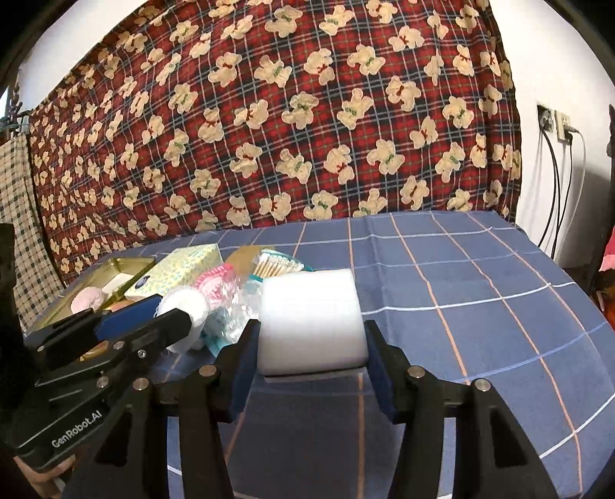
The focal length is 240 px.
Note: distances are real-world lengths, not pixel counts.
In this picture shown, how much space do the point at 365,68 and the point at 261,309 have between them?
46.8 cm

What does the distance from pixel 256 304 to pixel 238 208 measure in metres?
0.355

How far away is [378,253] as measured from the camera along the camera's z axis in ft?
1.102

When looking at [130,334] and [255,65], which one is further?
[255,65]

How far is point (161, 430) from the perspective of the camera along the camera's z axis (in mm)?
54

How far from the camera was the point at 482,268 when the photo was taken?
26.0cm

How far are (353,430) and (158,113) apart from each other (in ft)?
2.057

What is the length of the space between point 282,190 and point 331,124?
17.3 centimetres

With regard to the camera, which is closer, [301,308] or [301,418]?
[301,308]

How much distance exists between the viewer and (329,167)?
446mm

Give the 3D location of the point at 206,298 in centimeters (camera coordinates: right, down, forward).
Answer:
(-6.8, 2.3, 14.4)

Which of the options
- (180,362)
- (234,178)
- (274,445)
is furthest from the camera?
(234,178)

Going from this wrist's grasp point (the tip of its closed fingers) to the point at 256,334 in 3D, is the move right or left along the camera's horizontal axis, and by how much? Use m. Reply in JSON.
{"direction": "left", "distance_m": 0.027}

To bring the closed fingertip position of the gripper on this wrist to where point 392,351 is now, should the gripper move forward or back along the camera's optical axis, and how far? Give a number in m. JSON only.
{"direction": "back", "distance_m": 0.039}

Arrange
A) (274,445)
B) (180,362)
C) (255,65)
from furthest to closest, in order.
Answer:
(255,65), (180,362), (274,445)

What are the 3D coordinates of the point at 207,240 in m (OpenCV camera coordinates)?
(-0.227, -0.053, 0.486)

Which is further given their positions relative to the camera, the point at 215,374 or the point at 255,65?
the point at 255,65

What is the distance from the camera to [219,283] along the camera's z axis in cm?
23.4

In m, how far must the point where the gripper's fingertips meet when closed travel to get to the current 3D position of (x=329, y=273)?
0.033

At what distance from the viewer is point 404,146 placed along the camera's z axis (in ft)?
1.301

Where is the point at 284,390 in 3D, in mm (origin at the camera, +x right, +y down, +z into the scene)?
(-20, 100, 168)

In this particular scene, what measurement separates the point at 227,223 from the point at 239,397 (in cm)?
50.6

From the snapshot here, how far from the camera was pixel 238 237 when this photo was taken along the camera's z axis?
0.472 metres

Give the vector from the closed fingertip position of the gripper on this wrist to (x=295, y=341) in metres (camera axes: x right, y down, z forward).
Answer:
(-0.008, 0.000, -0.021)

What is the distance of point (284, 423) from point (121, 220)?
701mm

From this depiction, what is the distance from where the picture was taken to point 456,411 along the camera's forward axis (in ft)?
0.197

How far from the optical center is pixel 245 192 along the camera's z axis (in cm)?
47.7
